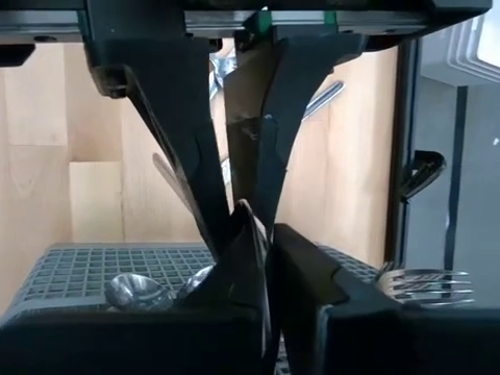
Starting at the silver spoon at <135, 293> and applying the offset to the fork at <423, 284> twice, on which side of the fork at <423, 284> do you land, right or left? -> Right
In a horizontally mirrored copy of this shot, the fork at <423, 284> sits on which side of the silver spoon at <135, 293>, right or left? -> Left
